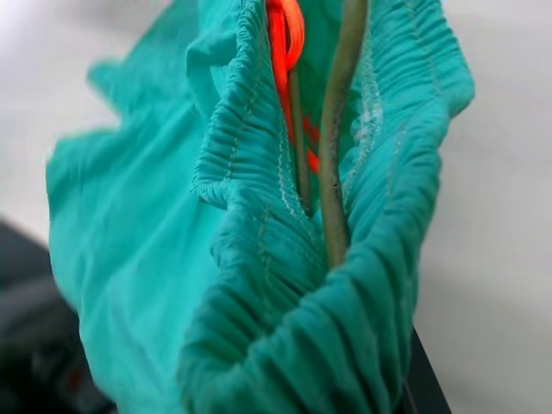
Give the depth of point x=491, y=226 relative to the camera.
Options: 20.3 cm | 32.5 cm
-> 20.3 cm
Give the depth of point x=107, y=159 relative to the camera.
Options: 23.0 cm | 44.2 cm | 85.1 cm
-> 23.0 cm
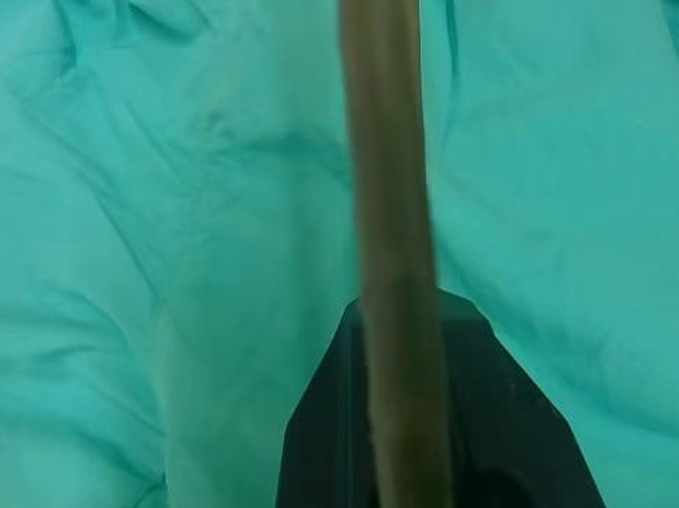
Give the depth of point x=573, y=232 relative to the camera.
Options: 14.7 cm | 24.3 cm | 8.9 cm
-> 14.7 cm
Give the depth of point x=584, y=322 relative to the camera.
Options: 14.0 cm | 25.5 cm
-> 14.0 cm
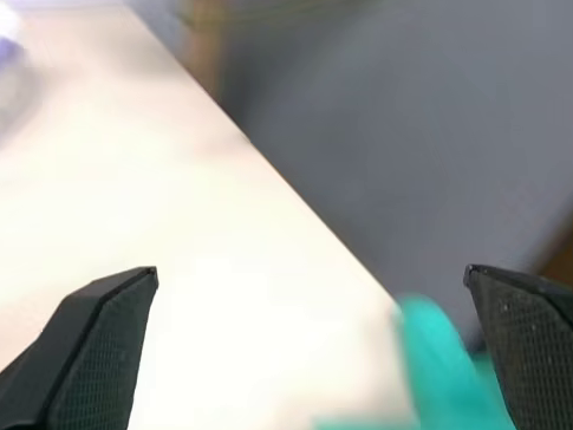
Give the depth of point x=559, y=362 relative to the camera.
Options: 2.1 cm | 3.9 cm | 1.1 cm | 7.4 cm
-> 7.4 cm
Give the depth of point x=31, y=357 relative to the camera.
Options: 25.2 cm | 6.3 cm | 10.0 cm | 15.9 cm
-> 6.3 cm
